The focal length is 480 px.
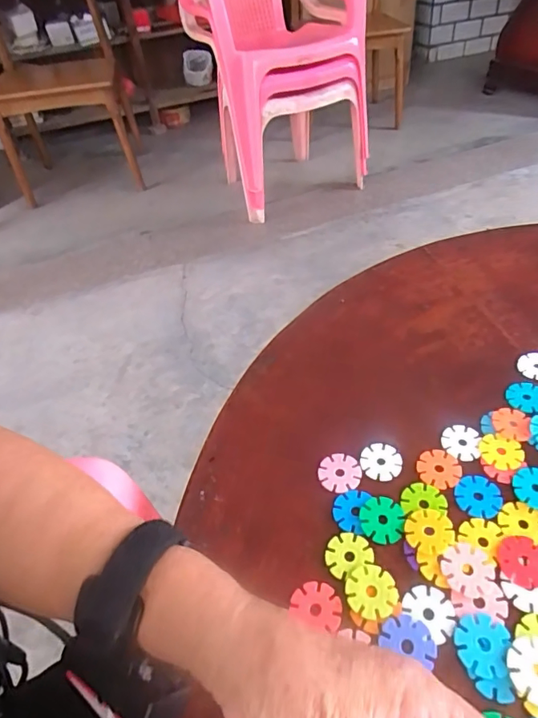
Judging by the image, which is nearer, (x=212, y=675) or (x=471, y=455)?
(x=212, y=675)

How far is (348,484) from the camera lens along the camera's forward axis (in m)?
0.36

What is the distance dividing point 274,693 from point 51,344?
125.3 centimetres

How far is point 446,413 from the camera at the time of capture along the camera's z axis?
394 mm

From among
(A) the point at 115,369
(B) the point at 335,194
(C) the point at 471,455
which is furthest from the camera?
(B) the point at 335,194

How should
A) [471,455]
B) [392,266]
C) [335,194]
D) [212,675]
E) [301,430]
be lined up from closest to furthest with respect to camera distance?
[212,675] → [471,455] → [301,430] → [392,266] → [335,194]

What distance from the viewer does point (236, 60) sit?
1.34m

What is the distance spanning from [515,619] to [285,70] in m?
1.42

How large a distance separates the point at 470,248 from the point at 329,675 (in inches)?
19.04

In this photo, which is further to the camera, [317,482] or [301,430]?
[301,430]

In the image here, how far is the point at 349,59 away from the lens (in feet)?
4.52

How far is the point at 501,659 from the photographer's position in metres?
0.27

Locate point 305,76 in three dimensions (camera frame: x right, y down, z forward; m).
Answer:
(0.106, -0.829, 1.345)

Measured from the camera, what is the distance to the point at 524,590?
11.75 inches

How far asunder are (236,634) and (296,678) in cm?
3.1

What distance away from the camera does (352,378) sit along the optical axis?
17.21 inches

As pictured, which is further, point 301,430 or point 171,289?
point 171,289

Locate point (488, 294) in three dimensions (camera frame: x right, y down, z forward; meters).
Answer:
(0.230, -0.068, 0.485)

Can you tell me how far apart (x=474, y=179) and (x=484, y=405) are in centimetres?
154.0

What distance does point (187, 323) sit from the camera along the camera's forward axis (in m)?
1.31

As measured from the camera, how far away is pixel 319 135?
2.10m

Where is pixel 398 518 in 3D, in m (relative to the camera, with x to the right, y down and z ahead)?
(0.091, 0.110, 0.338)

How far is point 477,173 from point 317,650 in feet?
6.00
